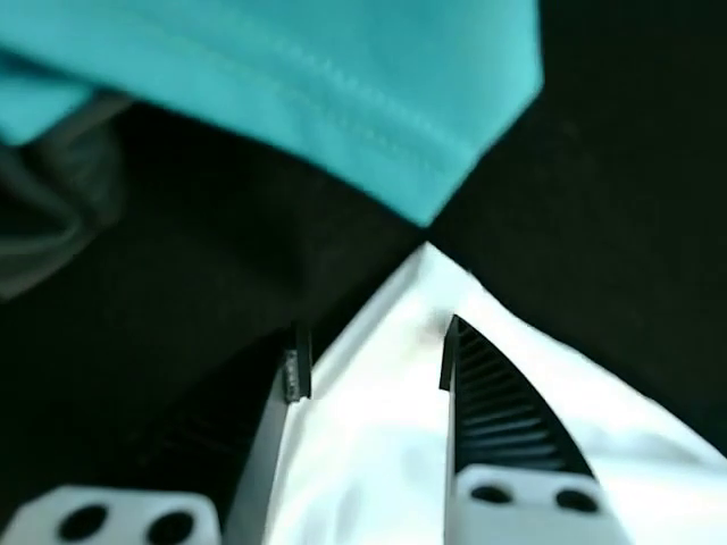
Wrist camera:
* **point column 418, row 477 / point column 189, row 405 distance (metres):** 0.088
* **farthest of point column 189, row 405 and point column 28, row 275:** point column 28, row 275
* **point column 569, row 445-to-point column 418, row 477 depth gap (metres):** 0.070
* **point column 301, row 199 distance from lens (metres):** 0.144
